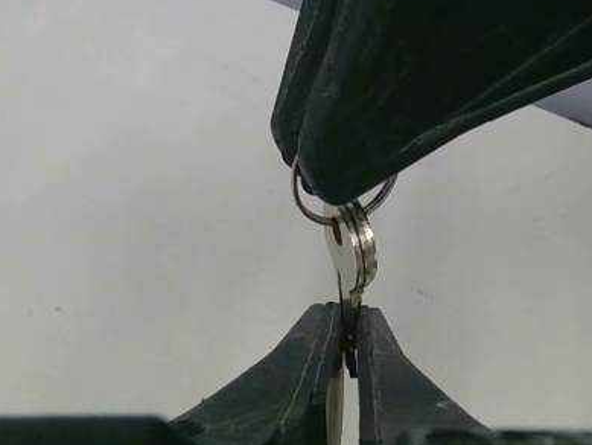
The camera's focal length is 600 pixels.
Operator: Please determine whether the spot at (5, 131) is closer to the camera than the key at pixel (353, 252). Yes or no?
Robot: No
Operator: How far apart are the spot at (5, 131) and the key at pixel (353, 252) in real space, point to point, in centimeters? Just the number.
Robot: 31.5
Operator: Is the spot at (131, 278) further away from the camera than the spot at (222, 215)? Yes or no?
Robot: No
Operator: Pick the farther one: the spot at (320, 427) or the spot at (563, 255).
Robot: spot at (563, 255)
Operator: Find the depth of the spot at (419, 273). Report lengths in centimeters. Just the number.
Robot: 35.7
